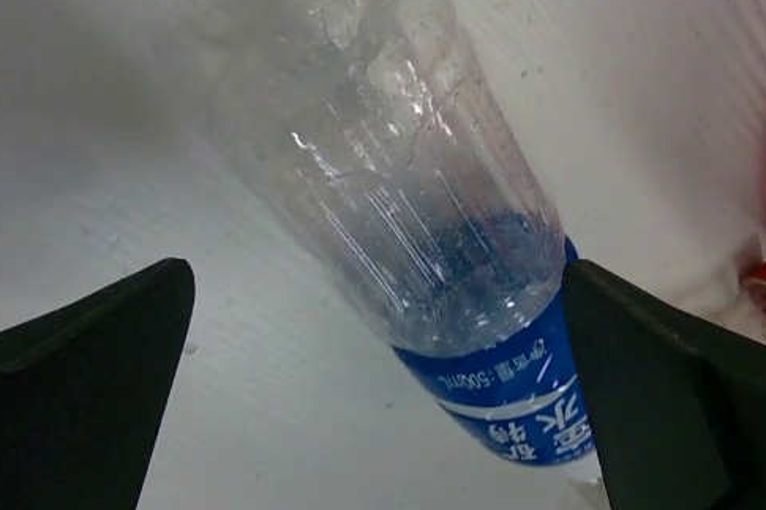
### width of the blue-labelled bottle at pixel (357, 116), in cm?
About 8.1 cm across.

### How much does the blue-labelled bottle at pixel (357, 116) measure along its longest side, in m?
I'd put the blue-labelled bottle at pixel (357, 116) at 0.158 m.

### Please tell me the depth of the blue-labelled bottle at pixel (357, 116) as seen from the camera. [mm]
189 mm.

